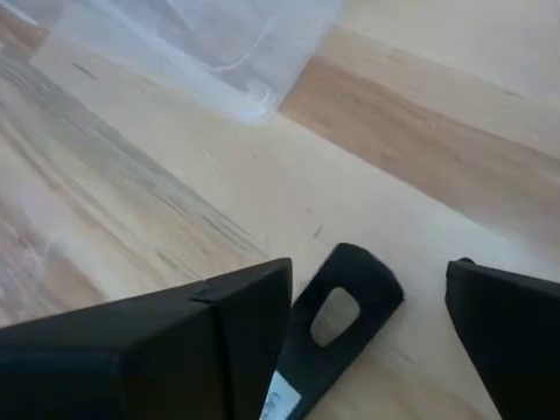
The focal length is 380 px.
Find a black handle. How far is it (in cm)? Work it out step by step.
Pixel: (328, 321)
Edges: (286, 380), (379, 261)
Span in the image = sqrt((379 - 286)**2 + (380 - 261)**2) = 151 px
True span ~ 4.7 cm
Depth = focal length * true span / span in the image = 380 * 4.7 / 151 = 11.8 cm
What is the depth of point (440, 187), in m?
0.120
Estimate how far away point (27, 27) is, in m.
0.220
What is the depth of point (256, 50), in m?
0.160
